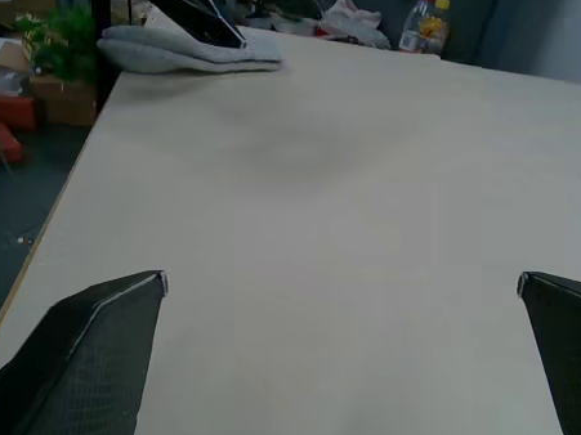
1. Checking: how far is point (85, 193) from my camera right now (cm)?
Roughly 27.9cm.
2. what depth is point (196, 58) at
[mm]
I'd estimate 438mm.
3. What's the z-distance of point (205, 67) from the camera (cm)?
Close to 44.3cm.
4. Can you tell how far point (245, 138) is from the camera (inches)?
I'd say 14.8in.
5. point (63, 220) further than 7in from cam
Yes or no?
Yes.
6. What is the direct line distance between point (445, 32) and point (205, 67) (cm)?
I get 75.8cm.
